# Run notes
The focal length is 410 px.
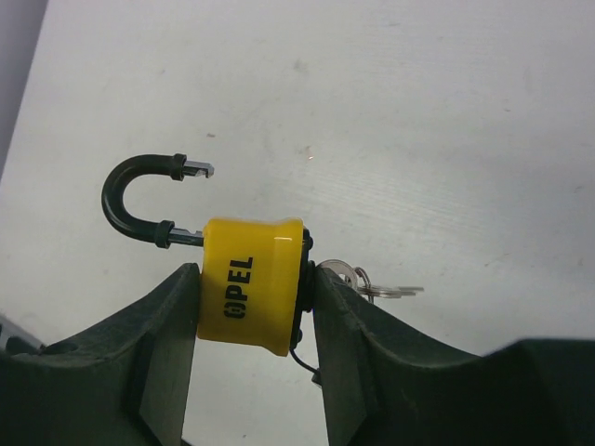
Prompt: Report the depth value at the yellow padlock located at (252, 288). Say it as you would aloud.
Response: Fourteen centimetres

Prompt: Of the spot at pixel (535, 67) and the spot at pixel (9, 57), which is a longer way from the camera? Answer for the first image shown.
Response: The spot at pixel (9, 57)

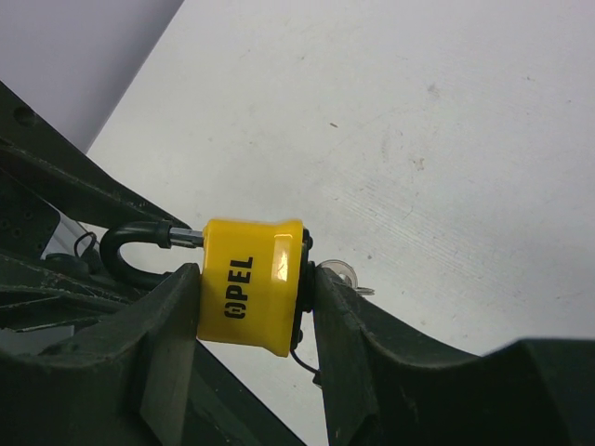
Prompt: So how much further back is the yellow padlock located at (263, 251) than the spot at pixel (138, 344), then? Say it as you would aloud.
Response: Six centimetres

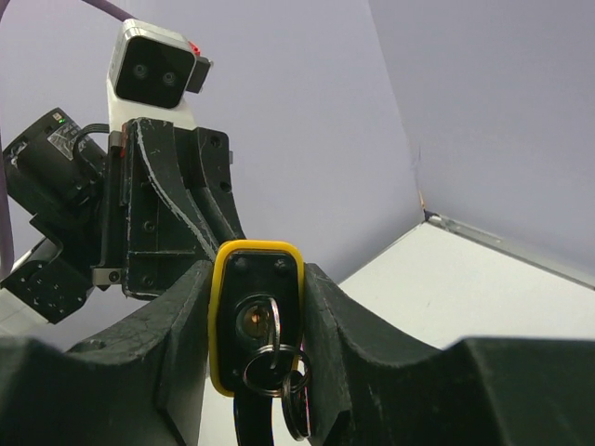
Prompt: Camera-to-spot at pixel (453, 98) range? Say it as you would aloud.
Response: Seventy-eight centimetres

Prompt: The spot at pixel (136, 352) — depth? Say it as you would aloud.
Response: Six centimetres

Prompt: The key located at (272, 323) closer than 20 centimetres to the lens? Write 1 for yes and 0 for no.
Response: 1

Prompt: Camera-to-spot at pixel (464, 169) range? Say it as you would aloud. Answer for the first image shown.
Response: Thirty-seven centimetres

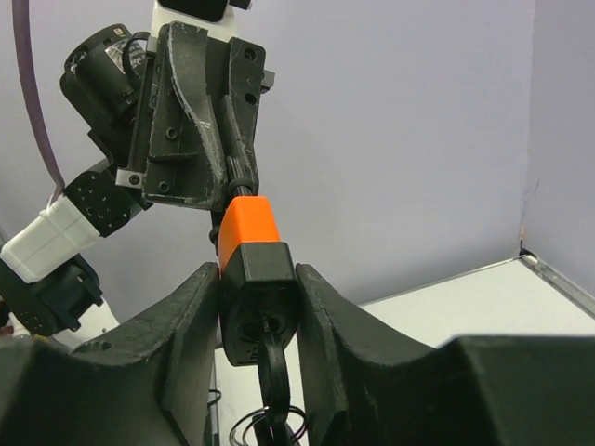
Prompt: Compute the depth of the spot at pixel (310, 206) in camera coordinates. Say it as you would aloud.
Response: Eighty-one centimetres

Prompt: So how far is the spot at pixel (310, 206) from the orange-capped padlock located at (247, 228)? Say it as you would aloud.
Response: Sixty-eight centimetres

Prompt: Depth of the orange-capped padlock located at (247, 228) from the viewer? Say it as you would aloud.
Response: Thirteen centimetres

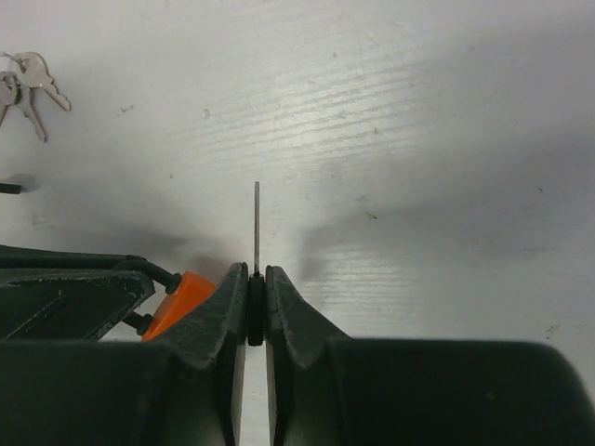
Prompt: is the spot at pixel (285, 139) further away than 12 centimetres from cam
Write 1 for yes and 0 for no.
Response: 1

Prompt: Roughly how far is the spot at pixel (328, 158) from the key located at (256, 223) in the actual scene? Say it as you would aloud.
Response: Five centimetres

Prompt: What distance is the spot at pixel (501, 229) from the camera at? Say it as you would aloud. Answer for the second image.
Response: Forty-five centimetres

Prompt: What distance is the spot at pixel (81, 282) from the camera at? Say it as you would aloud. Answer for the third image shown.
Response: Thirty centimetres

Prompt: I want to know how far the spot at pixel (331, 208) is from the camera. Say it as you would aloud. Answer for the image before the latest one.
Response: Eighty-two centimetres

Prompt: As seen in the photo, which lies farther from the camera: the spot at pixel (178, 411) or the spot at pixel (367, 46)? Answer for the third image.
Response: The spot at pixel (367, 46)

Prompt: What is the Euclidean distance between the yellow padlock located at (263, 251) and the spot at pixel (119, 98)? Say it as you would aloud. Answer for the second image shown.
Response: Seventy-four centimetres

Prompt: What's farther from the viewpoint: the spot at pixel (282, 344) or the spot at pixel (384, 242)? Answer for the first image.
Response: The spot at pixel (384, 242)

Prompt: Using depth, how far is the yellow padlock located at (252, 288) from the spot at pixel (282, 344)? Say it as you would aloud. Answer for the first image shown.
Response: Two centimetres

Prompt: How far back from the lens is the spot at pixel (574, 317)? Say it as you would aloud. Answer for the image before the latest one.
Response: Seventy-eight centimetres

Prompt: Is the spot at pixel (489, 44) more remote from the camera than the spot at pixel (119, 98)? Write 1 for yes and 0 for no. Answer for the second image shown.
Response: 0

